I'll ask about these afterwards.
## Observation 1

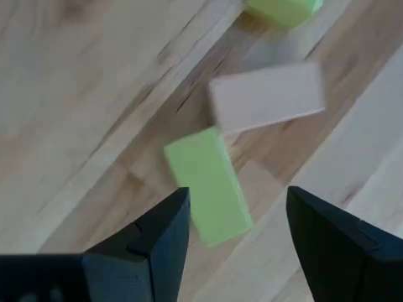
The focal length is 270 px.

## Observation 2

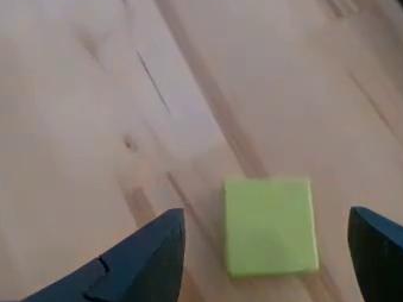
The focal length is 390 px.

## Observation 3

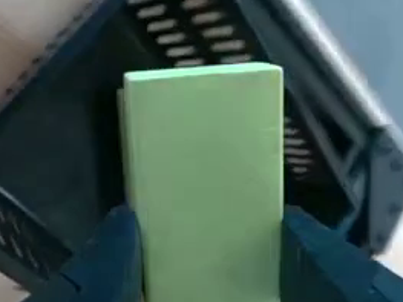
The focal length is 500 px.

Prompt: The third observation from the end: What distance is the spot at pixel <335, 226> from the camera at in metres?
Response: 0.069 metres

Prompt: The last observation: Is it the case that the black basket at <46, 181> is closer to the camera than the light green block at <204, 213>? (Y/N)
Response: N

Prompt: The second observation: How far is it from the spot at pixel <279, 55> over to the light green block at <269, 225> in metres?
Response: 0.072 metres

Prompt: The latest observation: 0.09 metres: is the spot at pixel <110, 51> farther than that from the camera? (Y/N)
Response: Y

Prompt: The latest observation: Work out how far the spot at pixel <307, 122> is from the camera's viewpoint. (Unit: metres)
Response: 0.198 metres

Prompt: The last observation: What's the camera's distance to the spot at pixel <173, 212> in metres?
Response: 0.098 metres

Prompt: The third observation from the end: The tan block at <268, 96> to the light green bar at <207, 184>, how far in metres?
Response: 0.061 metres

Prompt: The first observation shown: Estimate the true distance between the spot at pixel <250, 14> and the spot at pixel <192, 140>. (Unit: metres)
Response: 0.076 metres

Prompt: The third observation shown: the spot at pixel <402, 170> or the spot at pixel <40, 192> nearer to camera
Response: the spot at pixel <40, 192>

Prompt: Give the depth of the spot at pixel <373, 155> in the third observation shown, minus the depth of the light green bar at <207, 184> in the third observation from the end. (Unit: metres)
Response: 0.140 metres

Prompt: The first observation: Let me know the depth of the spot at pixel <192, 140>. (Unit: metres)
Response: 0.151 metres

